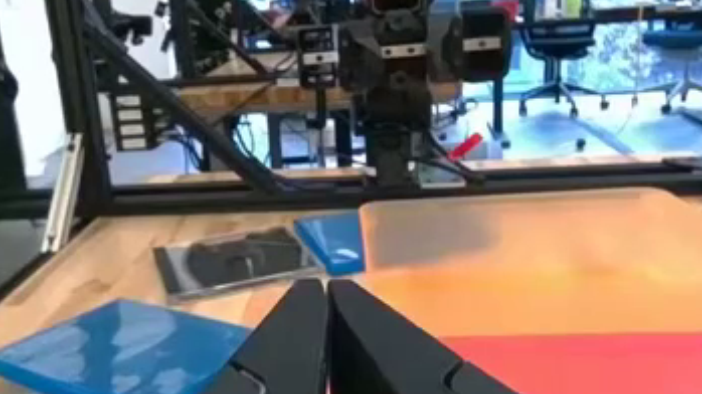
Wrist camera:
The lateral move that lines the hand up with the blue case at (123,360) is 4.5 inches left.
The approach depth from the fingertips to the blue case at (123,360) is about 11.1 inches.
